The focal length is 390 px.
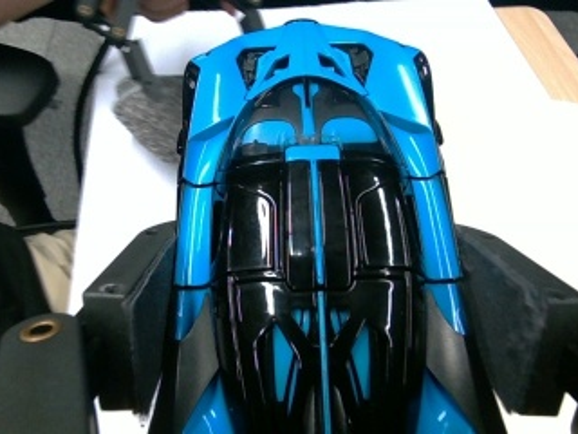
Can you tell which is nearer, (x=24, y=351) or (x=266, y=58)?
(x=24, y=351)

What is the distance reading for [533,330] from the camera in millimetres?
67

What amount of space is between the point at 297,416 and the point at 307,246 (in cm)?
3.0

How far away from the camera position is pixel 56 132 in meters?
1.208

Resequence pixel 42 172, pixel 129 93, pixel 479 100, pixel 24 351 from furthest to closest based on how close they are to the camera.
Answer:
pixel 42 172
pixel 479 100
pixel 129 93
pixel 24 351

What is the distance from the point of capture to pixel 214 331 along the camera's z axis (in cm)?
7.5

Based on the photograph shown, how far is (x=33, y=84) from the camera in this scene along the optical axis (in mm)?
381

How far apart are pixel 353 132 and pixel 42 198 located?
60.8 centimetres

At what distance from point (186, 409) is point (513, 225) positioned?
0.377 m

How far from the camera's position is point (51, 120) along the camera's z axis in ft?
4.037

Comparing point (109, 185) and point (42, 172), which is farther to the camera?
point (42, 172)

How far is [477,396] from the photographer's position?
0.237 feet

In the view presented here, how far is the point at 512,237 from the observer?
1.192 ft

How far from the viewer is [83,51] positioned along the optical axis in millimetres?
1393

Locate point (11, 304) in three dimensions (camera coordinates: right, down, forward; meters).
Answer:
(-0.265, 0.084, 0.364)

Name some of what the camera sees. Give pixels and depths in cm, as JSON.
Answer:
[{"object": "toy car", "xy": [316, 226], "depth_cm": 7.6}]

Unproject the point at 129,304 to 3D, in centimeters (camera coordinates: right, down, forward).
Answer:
(-2.6, 1.4, 6.3)
